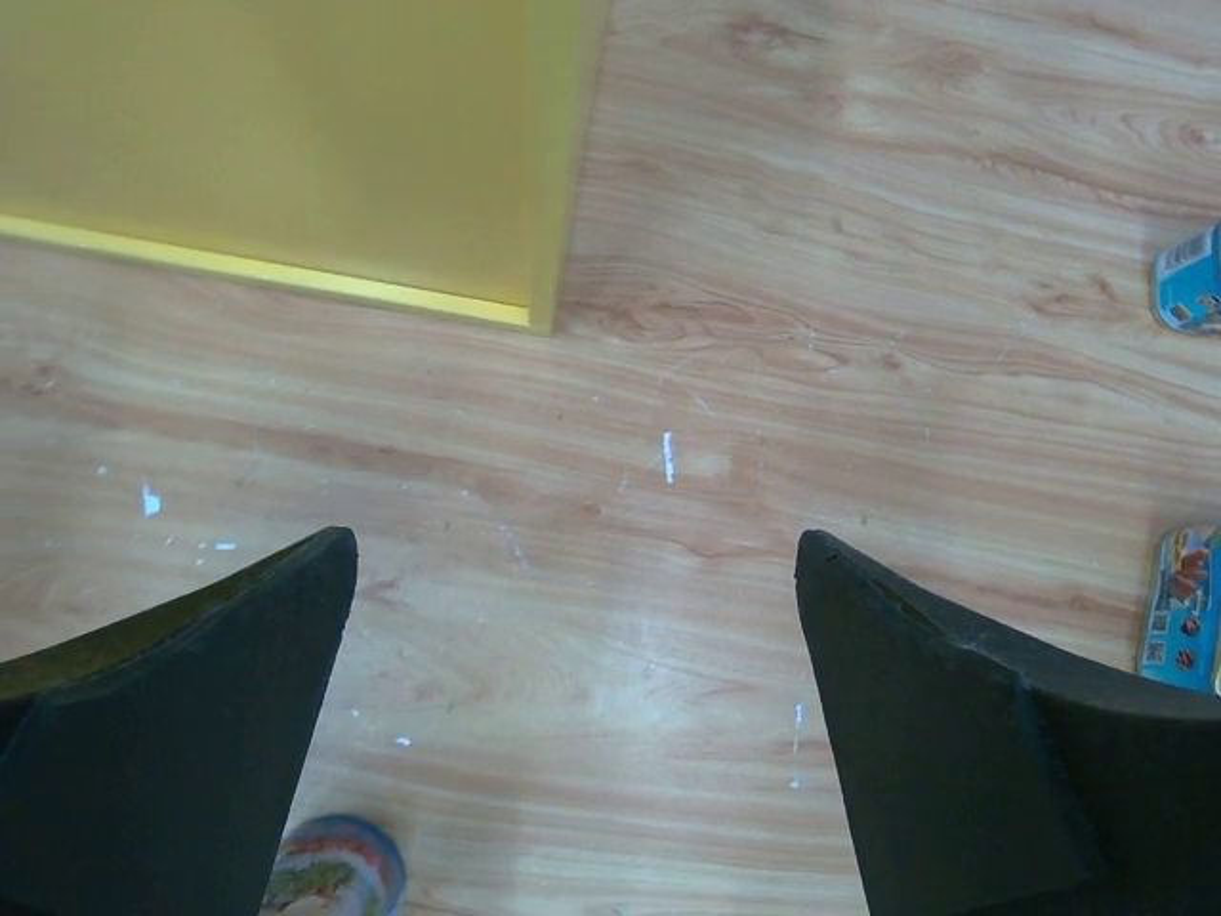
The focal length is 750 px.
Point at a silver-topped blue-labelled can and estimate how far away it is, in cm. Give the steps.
Position in the image: (1185, 268)
Opposite edges: (1186, 239), (1186, 331)
Size in pixels = 331 - 239 = 92 px
Actual size ≈ 5.0 cm
Depth = focal length * actual size / size in pixels = 750 * 5.0 / 92 = 40.8 cm
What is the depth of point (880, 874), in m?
0.107
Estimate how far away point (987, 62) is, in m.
0.445
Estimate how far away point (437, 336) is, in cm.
38.1
